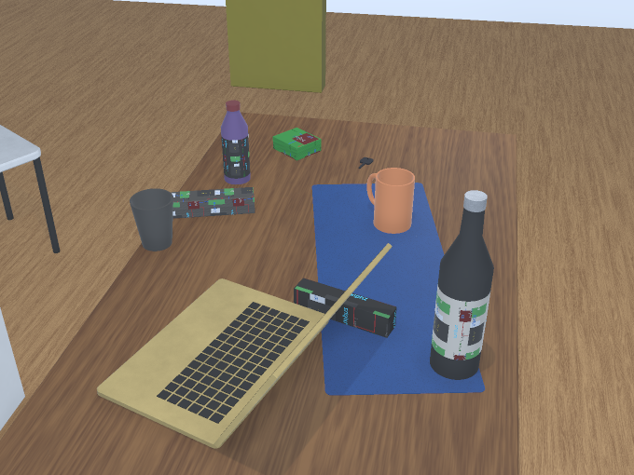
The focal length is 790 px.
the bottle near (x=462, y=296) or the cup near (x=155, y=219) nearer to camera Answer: the bottle
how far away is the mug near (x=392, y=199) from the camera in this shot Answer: approx. 1.51 meters
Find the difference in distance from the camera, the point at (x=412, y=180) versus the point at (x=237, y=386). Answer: approx. 0.37 meters
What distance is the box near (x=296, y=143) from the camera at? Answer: approx. 1.82 meters
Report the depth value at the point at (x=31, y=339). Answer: approx. 2.73 meters
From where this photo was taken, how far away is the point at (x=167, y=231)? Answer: approx. 1.49 meters
